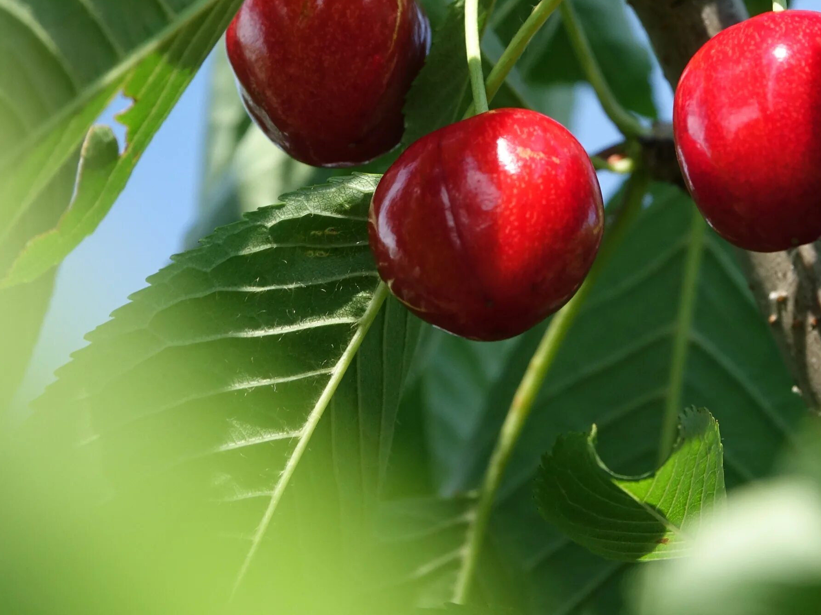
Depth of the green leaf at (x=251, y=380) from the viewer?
19.5cm from the camera.

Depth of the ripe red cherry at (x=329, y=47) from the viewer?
19.2cm from the camera.

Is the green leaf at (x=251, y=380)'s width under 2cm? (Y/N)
N

